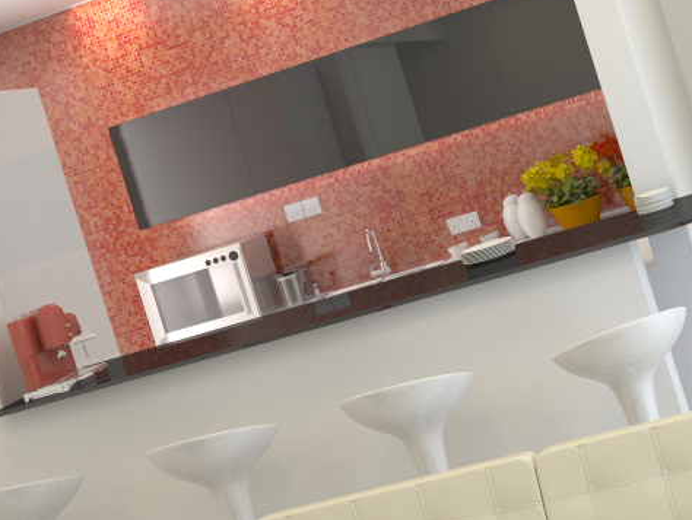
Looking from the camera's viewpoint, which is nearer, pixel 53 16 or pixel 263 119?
pixel 263 119

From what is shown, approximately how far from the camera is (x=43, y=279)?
19.9 ft

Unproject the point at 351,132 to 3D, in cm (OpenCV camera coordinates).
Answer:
(3, -75, 755)

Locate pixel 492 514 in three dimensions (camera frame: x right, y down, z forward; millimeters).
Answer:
(361, 618, 3216)

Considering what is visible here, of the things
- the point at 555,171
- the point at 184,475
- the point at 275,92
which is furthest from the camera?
the point at 275,92

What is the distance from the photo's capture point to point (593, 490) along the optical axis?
10.3ft

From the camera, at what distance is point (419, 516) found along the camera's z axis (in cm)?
328

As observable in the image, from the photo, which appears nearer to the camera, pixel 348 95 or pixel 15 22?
pixel 348 95

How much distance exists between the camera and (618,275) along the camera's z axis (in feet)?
14.6

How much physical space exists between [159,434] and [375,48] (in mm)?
3107

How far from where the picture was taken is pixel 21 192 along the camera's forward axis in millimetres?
6080

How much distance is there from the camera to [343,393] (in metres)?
4.84

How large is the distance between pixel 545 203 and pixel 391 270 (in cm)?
120

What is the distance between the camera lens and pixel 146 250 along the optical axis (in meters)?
8.48

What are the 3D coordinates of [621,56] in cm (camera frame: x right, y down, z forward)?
(107, -79, 492)

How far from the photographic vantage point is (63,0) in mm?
8102

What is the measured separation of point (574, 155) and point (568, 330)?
2604mm

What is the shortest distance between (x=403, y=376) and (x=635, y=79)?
1.45 meters

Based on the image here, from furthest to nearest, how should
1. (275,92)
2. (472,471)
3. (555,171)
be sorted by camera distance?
(275,92) > (555,171) > (472,471)

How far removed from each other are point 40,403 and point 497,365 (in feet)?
5.78

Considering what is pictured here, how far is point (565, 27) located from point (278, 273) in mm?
2291

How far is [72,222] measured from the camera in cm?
641

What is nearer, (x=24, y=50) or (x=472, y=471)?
(x=472, y=471)
